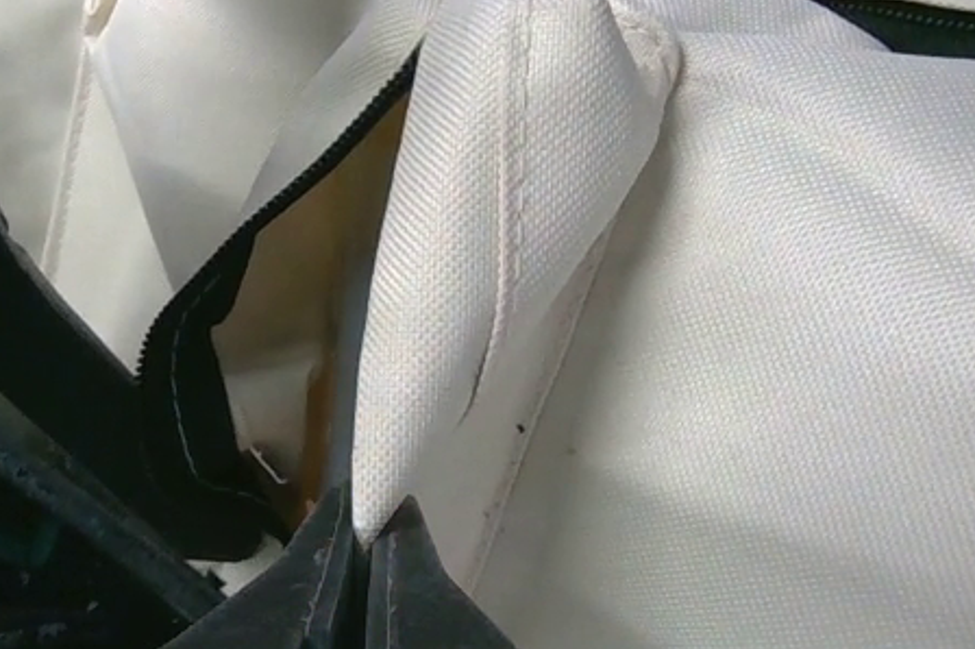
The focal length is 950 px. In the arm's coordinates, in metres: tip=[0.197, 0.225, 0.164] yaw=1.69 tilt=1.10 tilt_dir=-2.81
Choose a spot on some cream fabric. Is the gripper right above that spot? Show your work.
Cream fabric: pixel (834, 373)
Where the gripper would land: (512, 531)
Offset right in the picture ≈ 0.070 m
Offset up in the picture ≈ 0.031 m
Picture right, in the arm's axes = (cos(yaw), sin(yaw)) = (cos(1.69), sin(1.69)) = (-0.119, 0.993)
Picture up, in the arm's axes = (-sin(yaw), cos(yaw)) = (-0.993, -0.119)
Move = offset right × picture right + offset up × picture up = 0.070 × (-0.119, 0.993) + 0.031 × (-0.993, -0.119) = (-0.039, 0.066) m
Goal = tip + move = (0.197, 0.225) + (-0.039, 0.066) = (0.158, 0.291) m
Distance to move = √((-0.039)² + 0.066²) = 0.077 m
Lined up (within 0.02 m)? 0.077 ≥ 0.02, so no
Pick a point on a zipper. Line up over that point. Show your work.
Zipper: pixel (917, 27)
Where the gripper would land: (512, 531)
Offset right in the picture ≈ 0.094 m
Offset up in the picture ≈ 0.109 m
Picture right, in the arm's axes = (cos(yaw), sin(yaw)) = (cos(1.69), sin(1.69)) = (-0.119, 0.993)
Picture up, in the arm's axes = (-sin(yaw), cos(yaw)) = (-0.993, -0.119)
Move = offset right × picture right + offset up × picture up = 0.094 × (-0.119, 0.993) + 0.109 × (-0.993, -0.119) = (-0.119, 0.080) m
Goal = tip + move = (0.197, 0.225) + (-0.119, 0.080) = (0.078, 0.305) m
Distance to move = √((-0.119)² + 0.080²) = 0.143 m
Lined up before the move (within 0.02 m)? 0.143 ≥ 0.02, so no
